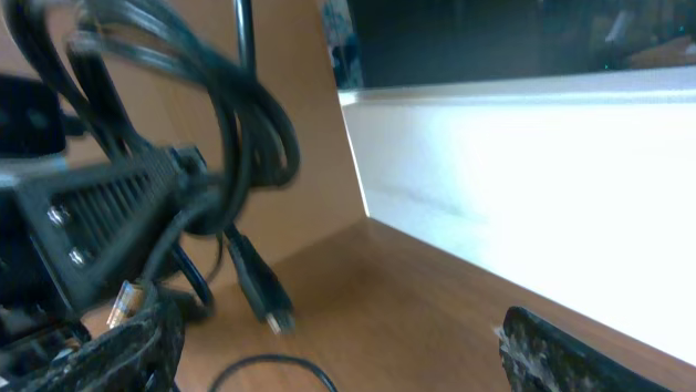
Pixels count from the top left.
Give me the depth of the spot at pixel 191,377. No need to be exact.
Roughly 27 in.
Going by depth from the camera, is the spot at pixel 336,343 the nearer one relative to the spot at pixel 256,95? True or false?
False.
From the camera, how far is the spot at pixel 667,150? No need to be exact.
Roughly 17 in.
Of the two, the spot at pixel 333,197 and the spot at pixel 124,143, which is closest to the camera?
The spot at pixel 124,143.
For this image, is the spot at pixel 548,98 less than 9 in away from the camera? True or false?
False.
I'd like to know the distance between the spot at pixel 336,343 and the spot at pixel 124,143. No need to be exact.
Roughly 24 in.
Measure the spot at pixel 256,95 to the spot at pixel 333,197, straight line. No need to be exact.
Roughly 38 in.
